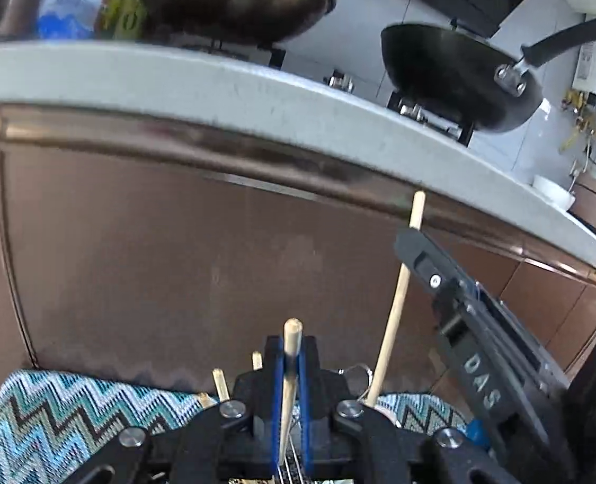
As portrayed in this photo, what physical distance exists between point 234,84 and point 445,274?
0.169 m

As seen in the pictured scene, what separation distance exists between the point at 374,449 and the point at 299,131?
0.198 m

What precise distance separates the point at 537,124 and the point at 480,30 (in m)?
0.450

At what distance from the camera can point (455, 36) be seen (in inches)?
14.20

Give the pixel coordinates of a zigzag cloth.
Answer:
(84, 411)

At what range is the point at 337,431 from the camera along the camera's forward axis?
0.072 m

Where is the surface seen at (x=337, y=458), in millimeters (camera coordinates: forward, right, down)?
(64, 10, 51)

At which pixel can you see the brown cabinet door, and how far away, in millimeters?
(137, 247), 241 millimeters

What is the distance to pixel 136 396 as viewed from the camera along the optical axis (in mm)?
301

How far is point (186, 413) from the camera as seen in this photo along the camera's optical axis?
30.7 centimetres

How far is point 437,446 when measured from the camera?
0.198 ft

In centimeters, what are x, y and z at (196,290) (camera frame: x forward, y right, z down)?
(27.2, -8.9, 4.2)

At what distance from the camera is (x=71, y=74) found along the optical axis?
16.0cm

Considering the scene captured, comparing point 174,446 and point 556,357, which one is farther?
point 556,357

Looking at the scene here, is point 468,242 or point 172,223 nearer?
point 172,223

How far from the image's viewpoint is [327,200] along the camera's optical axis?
0.832 feet

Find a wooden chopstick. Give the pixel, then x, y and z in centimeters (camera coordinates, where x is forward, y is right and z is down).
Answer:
(292, 342), at (11.8, -0.2, 3.8)

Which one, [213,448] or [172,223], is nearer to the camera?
[213,448]

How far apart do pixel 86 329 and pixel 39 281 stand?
0.070 m

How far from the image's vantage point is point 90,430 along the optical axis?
0.240m
